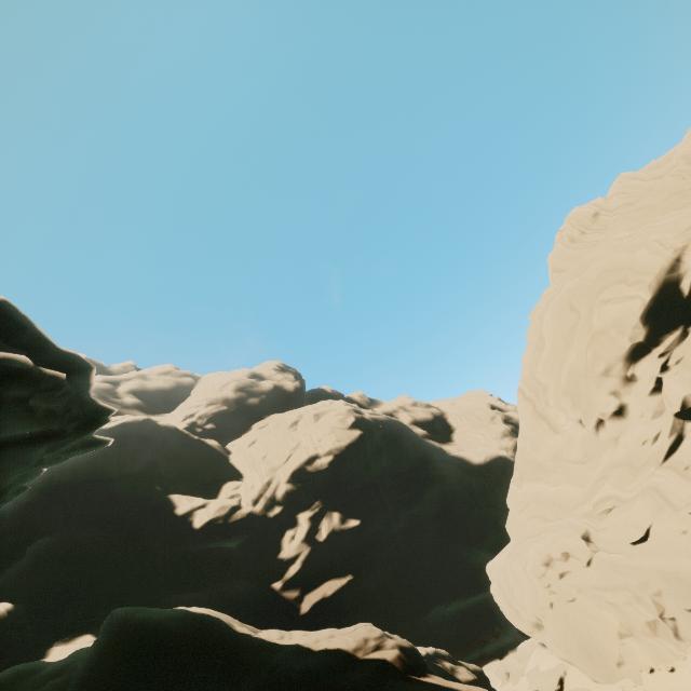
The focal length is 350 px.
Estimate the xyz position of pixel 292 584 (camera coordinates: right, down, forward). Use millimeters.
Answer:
(-6192, 27709, 40031)

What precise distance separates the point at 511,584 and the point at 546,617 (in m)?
3.79

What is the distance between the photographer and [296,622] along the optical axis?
119 feet

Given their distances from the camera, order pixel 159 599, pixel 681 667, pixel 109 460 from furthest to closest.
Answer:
pixel 109 460 > pixel 159 599 > pixel 681 667

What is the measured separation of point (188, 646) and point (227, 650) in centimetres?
129

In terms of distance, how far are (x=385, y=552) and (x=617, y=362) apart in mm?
37634

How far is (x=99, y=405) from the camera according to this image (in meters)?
12.6

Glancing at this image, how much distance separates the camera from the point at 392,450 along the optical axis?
194 ft

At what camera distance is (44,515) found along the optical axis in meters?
42.3

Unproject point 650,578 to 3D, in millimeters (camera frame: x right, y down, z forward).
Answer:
(15049, 11480, 17047)

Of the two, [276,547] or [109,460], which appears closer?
[276,547]

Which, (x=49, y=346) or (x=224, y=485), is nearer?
(x=49, y=346)

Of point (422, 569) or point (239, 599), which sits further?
point (422, 569)

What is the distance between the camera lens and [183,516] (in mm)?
43938

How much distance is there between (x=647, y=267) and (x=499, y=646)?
142 ft

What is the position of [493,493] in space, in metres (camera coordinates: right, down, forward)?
(28.14, 28.14, 65.50)

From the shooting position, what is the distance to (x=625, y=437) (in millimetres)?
21375

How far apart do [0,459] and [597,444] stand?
29817 millimetres

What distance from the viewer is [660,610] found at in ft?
54.7

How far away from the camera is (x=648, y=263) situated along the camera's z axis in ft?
71.3

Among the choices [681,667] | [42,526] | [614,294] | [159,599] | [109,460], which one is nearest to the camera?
[681,667]

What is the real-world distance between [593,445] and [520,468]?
5997mm

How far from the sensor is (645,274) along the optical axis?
841 inches
